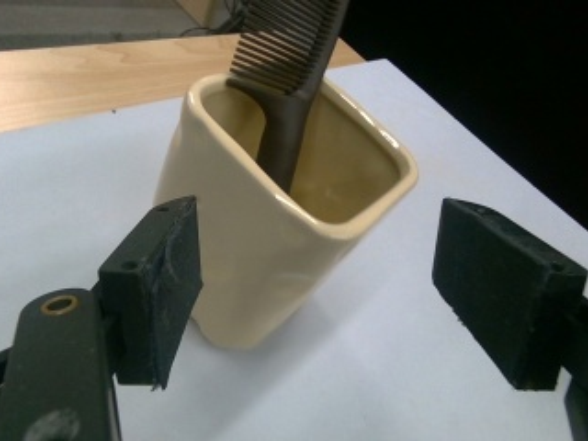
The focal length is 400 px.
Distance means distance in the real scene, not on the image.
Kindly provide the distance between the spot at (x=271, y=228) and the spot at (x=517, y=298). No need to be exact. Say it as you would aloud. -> eight centimetres
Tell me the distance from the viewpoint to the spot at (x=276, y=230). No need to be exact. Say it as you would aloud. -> thirteen centimetres
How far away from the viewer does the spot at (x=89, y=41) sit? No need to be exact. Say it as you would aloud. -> one hundred thirty-six centimetres
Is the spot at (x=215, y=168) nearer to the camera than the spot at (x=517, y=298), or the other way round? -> the spot at (x=517, y=298)
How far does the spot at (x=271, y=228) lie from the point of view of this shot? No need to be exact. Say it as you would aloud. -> thirteen centimetres
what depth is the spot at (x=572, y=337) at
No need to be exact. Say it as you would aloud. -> seven centimetres
